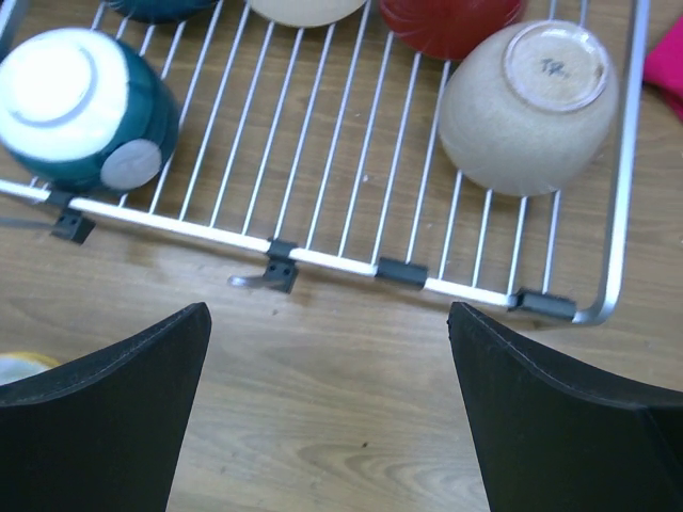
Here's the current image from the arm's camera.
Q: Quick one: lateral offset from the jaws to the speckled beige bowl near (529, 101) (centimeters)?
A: Roughly 11 centimeters right.
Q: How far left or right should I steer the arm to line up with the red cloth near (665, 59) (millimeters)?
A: It's 267 millimeters right.
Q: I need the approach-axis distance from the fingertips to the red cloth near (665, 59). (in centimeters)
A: I'd say 26 centimeters.
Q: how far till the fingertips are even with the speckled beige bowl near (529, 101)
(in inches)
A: 6 inches along the approach axis.
